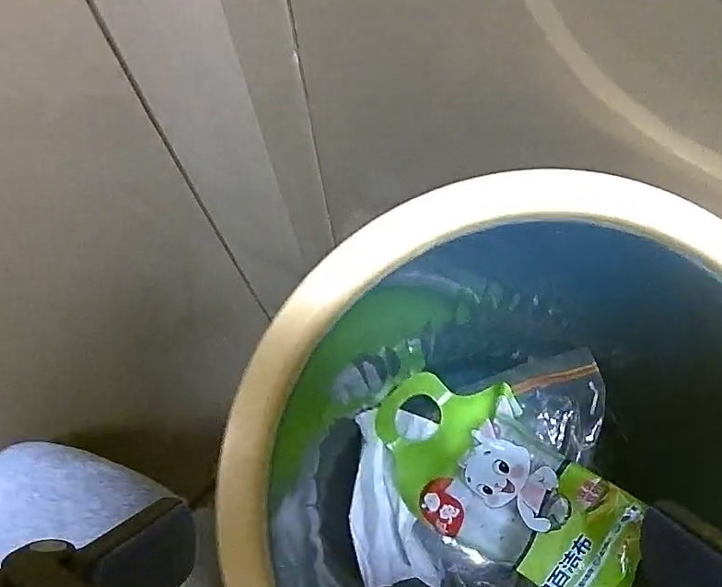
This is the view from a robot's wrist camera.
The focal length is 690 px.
The estimated depth of point (83,22) from the camera is 26.9 cm.
Measured from the camera, the farther of point (704,562) and point (603,84) is point (603,84).
Between point (156,172) and point (668,88), the one lying at greater depth is point (156,172).
Measured point to point, point (692,143) and point (603,84) are 5.1 cm apart.
In camera coordinates, point (203,63) has a depth of 37.3 cm.
